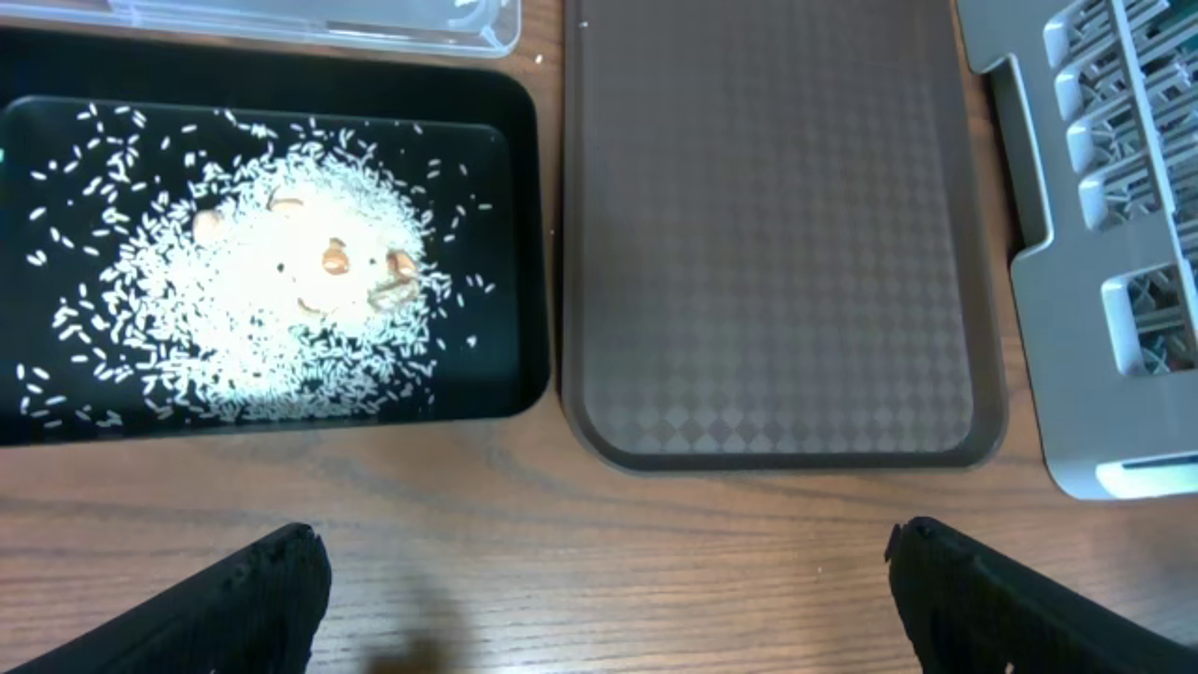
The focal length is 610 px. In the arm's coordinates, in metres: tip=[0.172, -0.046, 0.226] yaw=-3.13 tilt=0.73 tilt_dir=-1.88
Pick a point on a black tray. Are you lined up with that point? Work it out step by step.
Black tray: at (463, 113)
Going straight down, the gripper lands at: (477, 500)
Error right in the image ≈ -0.021 m
Error up in the image ≈ 0.215 m
Image right, in the arm's axes = (cos(yaw), sin(yaw)) = (cos(-3.13), sin(-3.13)) = (-1.000, -0.012)
Image up, in the arm's axes = (-sin(yaw), cos(yaw)) = (0.012, -1.000)
Move = error right × image right + error up × image up = -0.021 × (-1.000, -0.012) + 0.215 × (0.012, -1.000) = (0.024, -0.215) m
New position = tip + move = (0.172, -0.046) + (0.024, -0.215) = (0.196, -0.261) m
Distance to move = √(0.024² + (-0.215)²) = 0.216 m
Lined up (within 0.02 m)? 0.216 ≥ 0.02, so no
